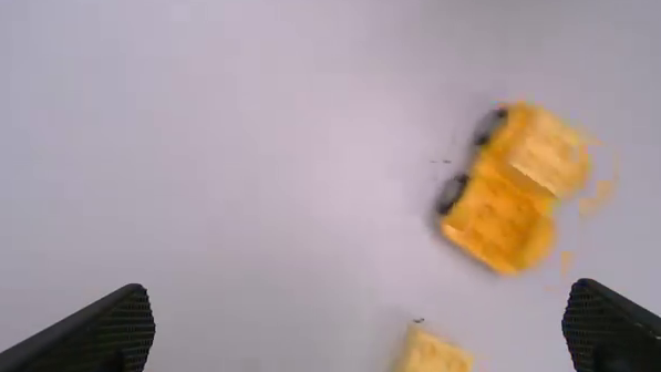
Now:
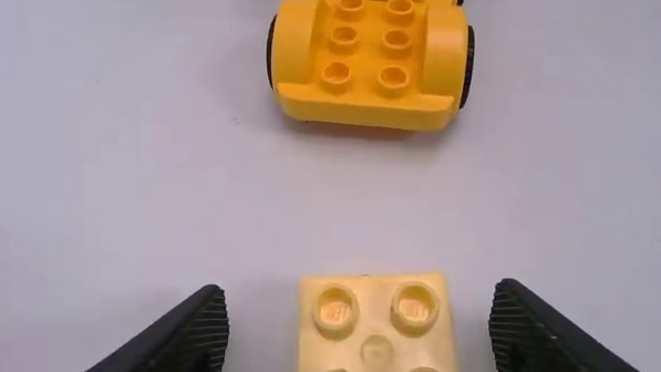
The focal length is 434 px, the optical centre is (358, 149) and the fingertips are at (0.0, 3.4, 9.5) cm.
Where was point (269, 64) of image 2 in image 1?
[445, 207]
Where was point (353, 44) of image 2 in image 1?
[490, 219]
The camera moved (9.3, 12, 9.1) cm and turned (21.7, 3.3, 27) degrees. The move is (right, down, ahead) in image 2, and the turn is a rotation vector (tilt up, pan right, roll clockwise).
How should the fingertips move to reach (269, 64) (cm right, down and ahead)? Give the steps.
In image 1: (445, 207)
Lens distortion: small
Without the rotation = (445, 207) rotated by (-21.7, -3.3, -27) degrees = (487, 336)
Parallax in y = 336 - 64 = 272 px
Pixels from centre = 336 - 149 = 187 px
Depth = (focal length · move down - pixels from centre · move ahead) / parallax = (434 · 12 - 187 · 9.1) / 272 = (5208 - 1701.7) / 272 = 3506.3 / 272 = 12.9 cm
Right of the camera = (x - centre x) · depth / focal length = (269 - 358) · 12.9 / 434 = -2.6 cm
Down from the camera = (y - centre y) · depth / focal length = (64 - 149) · 12.9 / 434 = -2.5 cm
Offset = (right, down, depth) - fingertips = (-2.6, -2.5, 12.9) - (0.0, 3.4, 9.5) = (-2.6, -5.9, 3.4) cm
Would the fingertips close on that exact spot? no
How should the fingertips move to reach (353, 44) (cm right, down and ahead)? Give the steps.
In image 1: (490, 219)
Lens distortion: small
Without the rotation = (490, 219) rotated by (-21.7, -3.3, -27) degrees = (536, 324)
Parallax in y = 324 - 44 = 280 px
Pixels from centre = 324 - 149 = 175 px
Depth = (focal length · move down - pixels from centre · move ahead) / parallax = (434 · 12 - 175 · 9.1) / 280 = (5208 - 1592.5) / 280 = 3615.5 / 280 = 12.9 cm
Right of the camera = (x - centre x) · depth / focal length = (353 - 358) · 12.9 / 434 = -0.1 cm
Down from the camera = (y - centre y) · depth / focal length = (44 - 149) · 12.9 / 434 = -3.1 cm
Offset = (right, down, depth) - fingertips = (-0.1, -3.1, 12.9) - (0.0, 3.4, 9.5) = (-0.1, -6.5, 3.4) cm
Would the fingertips close on that exact spot? no
